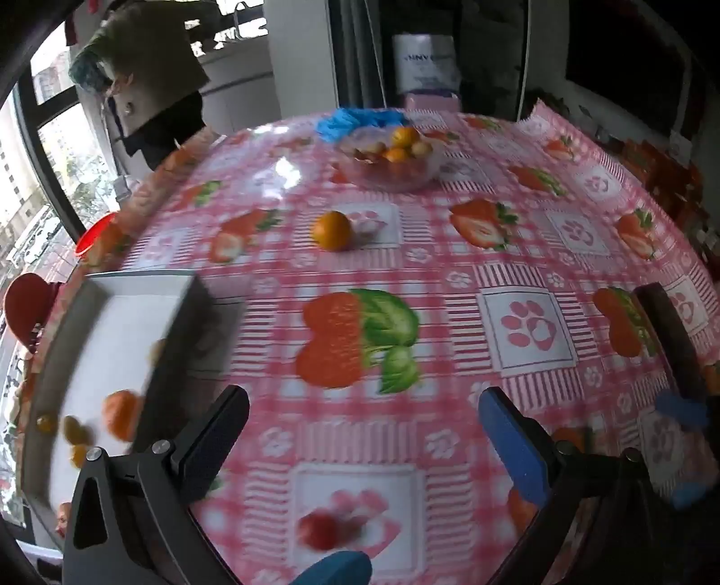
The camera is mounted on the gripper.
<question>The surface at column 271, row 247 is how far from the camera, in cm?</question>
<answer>Its depth is about 25.4 cm.</answer>
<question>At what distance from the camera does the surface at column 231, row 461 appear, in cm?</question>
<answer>Somewhere near 14.1 cm.</answer>
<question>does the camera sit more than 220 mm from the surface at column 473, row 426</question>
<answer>Nope</answer>
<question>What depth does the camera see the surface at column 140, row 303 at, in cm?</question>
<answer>Somewhere near 23.2 cm.</answer>
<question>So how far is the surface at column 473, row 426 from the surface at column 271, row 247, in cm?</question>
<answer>About 22.8 cm, straight-line.</answer>
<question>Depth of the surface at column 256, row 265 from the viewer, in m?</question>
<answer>Roughly 0.242 m.</answer>
